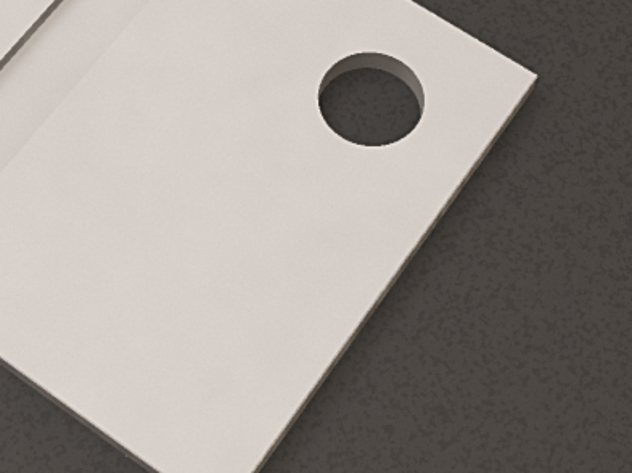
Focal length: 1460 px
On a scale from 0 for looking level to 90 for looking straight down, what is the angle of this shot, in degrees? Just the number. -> 67
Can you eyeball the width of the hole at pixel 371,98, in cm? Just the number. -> 3.3
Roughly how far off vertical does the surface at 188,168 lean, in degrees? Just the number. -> 90
